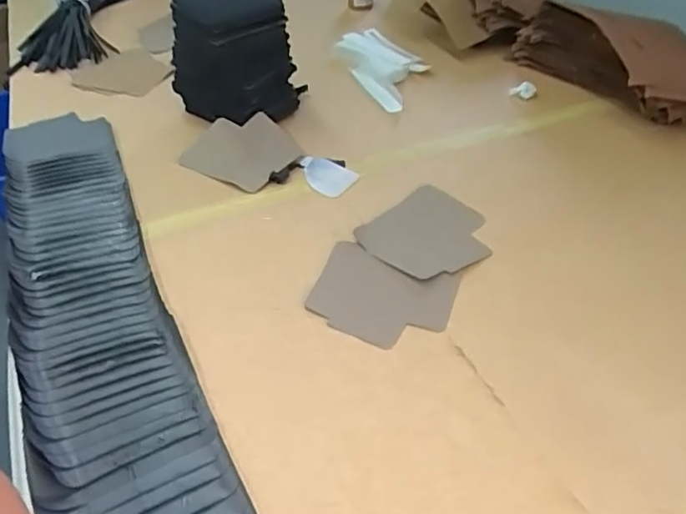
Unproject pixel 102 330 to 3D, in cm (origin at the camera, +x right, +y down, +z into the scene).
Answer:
(-28.5, 8.6, 66.6)

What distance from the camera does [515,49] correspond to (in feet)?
3.690

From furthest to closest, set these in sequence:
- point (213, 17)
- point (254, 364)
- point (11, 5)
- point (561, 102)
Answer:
1. point (11, 5)
2. point (561, 102)
3. point (213, 17)
4. point (254, 364)

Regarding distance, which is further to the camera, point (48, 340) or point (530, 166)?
point (530, 166)

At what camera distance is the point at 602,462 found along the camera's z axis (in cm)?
53.4

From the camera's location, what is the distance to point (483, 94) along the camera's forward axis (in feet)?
3.415

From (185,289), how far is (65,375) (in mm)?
195

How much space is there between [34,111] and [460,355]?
107.0 centimetres

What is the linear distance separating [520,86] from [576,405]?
65.5 cm

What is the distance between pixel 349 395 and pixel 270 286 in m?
0.199

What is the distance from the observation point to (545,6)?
3.250 ft

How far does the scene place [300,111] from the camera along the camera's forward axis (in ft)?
3.347

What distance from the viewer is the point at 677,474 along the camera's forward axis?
0.527 metres

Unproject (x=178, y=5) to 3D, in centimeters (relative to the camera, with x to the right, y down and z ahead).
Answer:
(-28.4, -43.3, 96.9)

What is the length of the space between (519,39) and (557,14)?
11.5 cm

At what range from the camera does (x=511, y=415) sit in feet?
1.892

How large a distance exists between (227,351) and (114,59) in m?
0.901

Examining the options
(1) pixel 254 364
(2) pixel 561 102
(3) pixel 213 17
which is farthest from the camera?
(2) pixel 561 102

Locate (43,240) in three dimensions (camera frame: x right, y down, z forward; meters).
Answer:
(-0.409, -0.022, 0.769)

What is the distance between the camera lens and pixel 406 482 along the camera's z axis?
519 millimetres

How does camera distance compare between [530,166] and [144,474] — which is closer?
[144,474]

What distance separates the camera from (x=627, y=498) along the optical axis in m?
0.510

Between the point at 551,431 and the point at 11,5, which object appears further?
the point at 11,5
